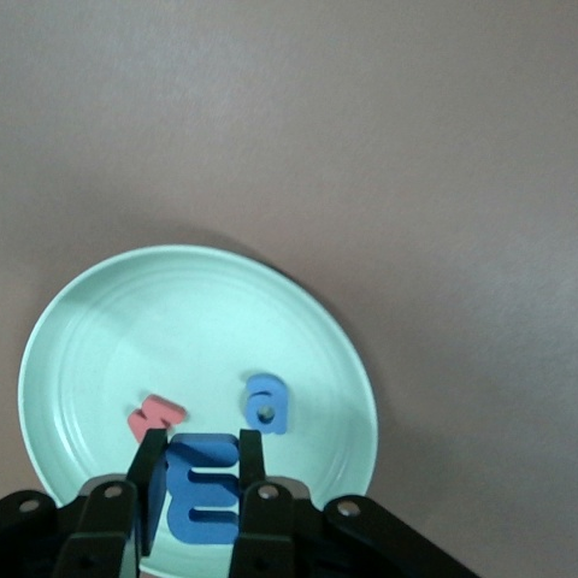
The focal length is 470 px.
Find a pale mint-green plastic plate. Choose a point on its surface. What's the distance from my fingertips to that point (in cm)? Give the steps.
Where the fingertips would meet: pixel (202, 470), depth ≈ 16.4 cm
Pale mint-green plastic plate: pixel (172, 322), depth ≈ 26.6 cm
Ahead = object depth - fingertip depth = 26.6 - 16.4 = 10.2 cm
Right of the fingertips ≈ -2.3 cm
Down from the fingertips ≈ -4.6 cm
Total distance = √(ahead² + right² + down²) = √(10.2² + (-2.3)² + (-4.6)²) = 11.4 cm
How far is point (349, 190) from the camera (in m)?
0.238
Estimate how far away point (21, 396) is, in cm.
26.7
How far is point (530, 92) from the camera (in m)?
0.215
